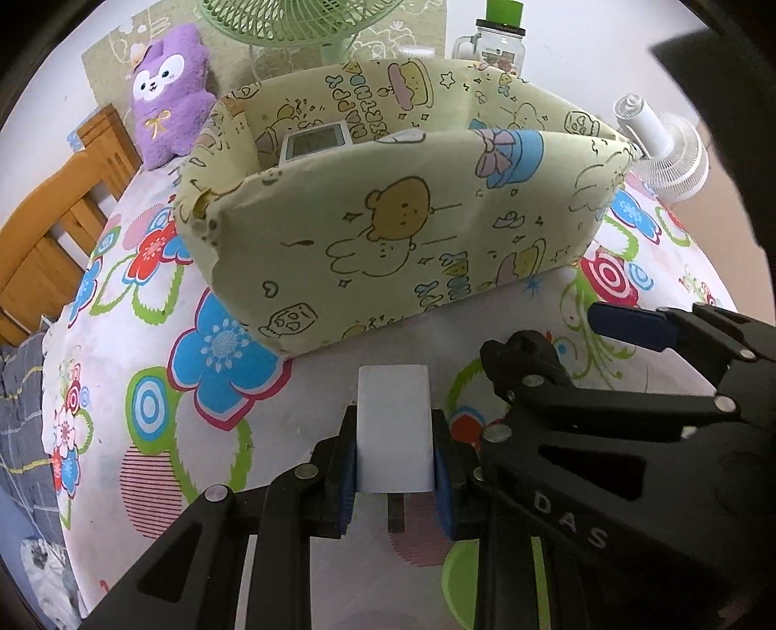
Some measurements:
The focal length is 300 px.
Which one is more in the foreground, the white block or the floral counter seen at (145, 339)?
=> the white block
Depth to the yellow cartoon-print fabric bin, please. Give it in cm. Roughly is fine.
=> 9 cm
Can you tell whether the white block is broader than 1 cm? (yes/no)
=> yes
